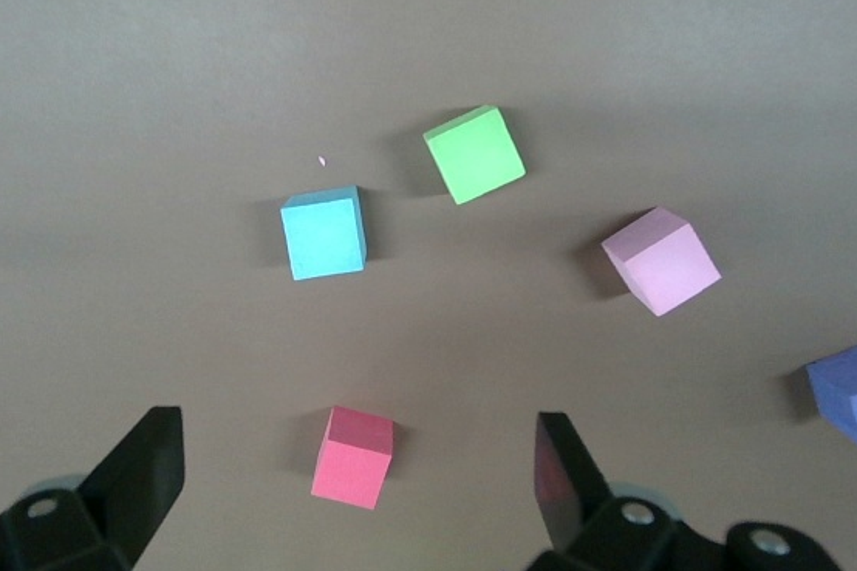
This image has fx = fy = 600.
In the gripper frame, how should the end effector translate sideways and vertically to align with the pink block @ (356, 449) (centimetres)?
2.7 left, then 18.1 down
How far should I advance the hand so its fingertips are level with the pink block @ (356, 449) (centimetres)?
36.1
